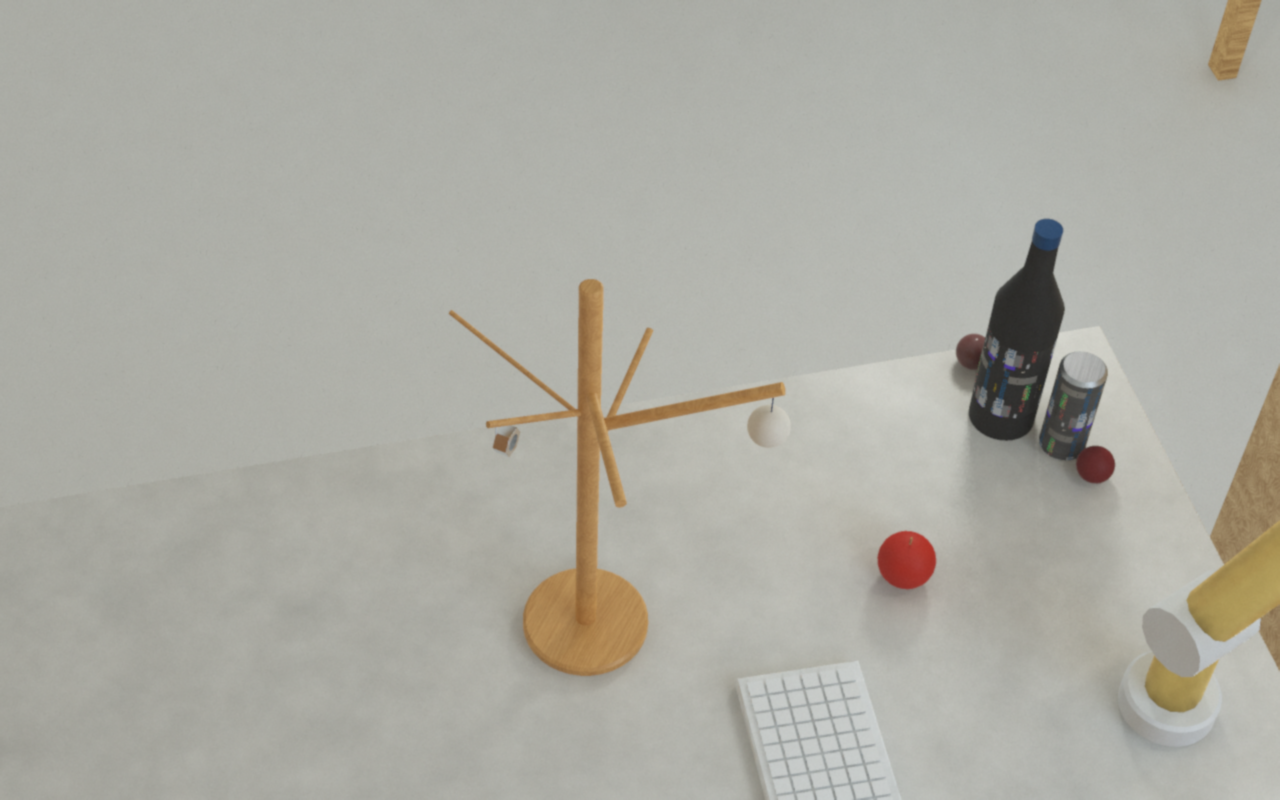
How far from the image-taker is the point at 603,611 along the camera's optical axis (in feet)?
7.021

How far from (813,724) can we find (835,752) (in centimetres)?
3.8

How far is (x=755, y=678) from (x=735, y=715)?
44 mm

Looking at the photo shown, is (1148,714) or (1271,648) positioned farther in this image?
(1271,648)

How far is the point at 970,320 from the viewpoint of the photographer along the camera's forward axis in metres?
3.331

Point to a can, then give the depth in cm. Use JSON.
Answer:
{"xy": [1073, 405], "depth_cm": 223.3}

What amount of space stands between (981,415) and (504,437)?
2.306 feet

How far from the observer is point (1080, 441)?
228.2 centimetres

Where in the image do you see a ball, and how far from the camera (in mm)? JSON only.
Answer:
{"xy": [970, 350], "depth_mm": 2364}

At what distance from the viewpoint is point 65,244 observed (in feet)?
11.097

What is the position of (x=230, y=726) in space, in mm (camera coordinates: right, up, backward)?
(-411, -328, -2053)

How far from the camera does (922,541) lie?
2.161 m

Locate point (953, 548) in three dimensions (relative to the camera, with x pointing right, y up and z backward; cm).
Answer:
(34.1, -16.2, -222.4)

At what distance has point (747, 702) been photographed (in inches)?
81.61

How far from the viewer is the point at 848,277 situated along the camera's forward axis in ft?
11.111

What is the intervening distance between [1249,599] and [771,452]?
24.20 inches

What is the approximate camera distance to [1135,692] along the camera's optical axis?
2.070 meters

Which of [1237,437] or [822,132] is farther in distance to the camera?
[822,132]
